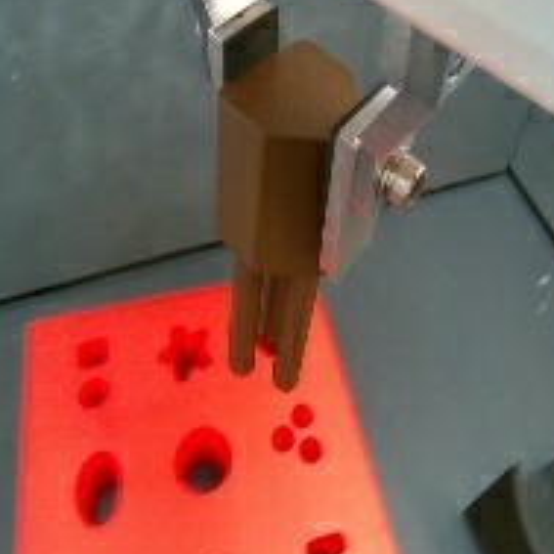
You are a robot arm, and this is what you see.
> Is the red block at (189, 499) nearer than 20cm to the camera or not? Answer yes or no.
No
> What is the depth value of pixel (171, 344)? I need it in centimetres.
Pixel (171, 344) lies at roughly 34.6cm from the camera.
> in the picture how much farther away pixel (197, 121) is than pixel (288, 200)
I need it in centimetres.
Compared with pixel (288, 200), pixel (197, 121) is farther from the lens by 30.1cm.
> Could you estimate how far pixel (411, 411) is from the camera? I need it in centimetres.
Relative to the camera, pixel (411, 411) sits at a depth of 39.8cm.
> Where along the depth axis is pixel (250, 408), counting from the camera? I need it in centimetres.
From the lens, pixel (250, 408) is about 32.7cm away.
